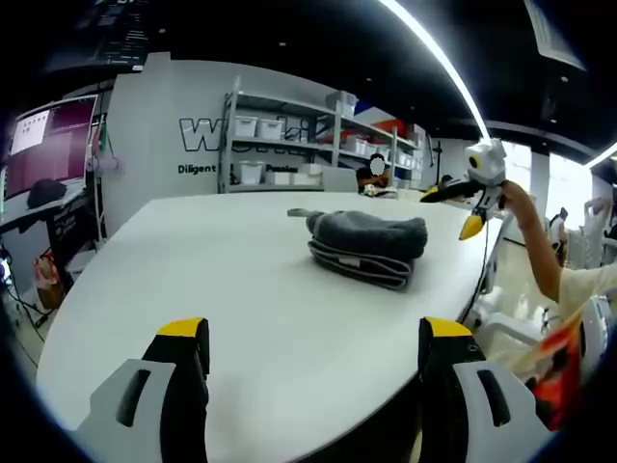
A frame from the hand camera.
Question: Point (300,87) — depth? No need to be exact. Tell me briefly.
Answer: Depth: 277 centimeters.

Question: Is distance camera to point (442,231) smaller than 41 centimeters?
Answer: No.

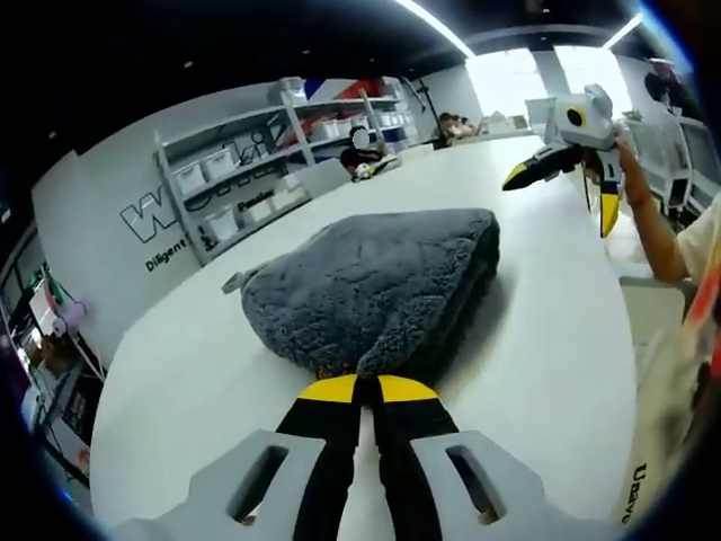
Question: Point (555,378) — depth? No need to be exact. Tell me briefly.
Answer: Depth: 9 centimeters.

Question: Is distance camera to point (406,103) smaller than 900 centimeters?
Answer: Yes.

